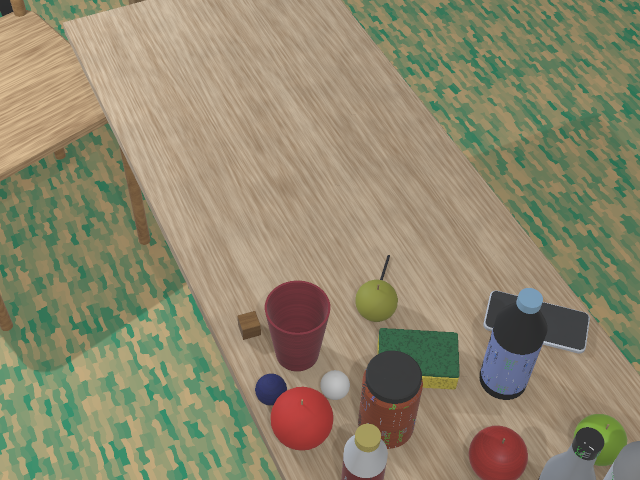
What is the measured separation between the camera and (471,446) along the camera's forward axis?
1180 millimetres

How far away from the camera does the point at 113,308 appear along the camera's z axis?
215.2 cm

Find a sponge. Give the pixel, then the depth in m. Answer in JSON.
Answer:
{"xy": [427, 352], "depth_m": 1.274}

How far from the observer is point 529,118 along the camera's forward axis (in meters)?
2.580

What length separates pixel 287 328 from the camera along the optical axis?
4.301 ft

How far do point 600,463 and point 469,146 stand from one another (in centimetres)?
142.7

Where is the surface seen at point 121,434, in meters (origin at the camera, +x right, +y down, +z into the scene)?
(-0.416, 0.408, 1.953)

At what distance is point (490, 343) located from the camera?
48.01 inches

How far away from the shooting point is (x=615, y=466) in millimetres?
1069

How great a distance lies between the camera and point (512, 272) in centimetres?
141.0

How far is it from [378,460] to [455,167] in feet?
2.002

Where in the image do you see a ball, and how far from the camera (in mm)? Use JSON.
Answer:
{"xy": [335, 385], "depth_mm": 1239}

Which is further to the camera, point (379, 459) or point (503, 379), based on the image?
point (503, 379)

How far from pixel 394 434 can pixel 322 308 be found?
0.193 m

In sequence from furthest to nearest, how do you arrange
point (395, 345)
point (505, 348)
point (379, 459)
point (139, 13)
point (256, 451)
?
point (256, 451) → point (139, 13) → point (395, 345) → point (505, 348) → point (379, 459)

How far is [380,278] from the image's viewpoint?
4.575ft

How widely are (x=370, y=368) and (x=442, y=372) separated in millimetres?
152

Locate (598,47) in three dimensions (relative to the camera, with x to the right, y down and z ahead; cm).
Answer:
(83.0, -57.4, 277.8)

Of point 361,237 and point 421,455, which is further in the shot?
point 361,237
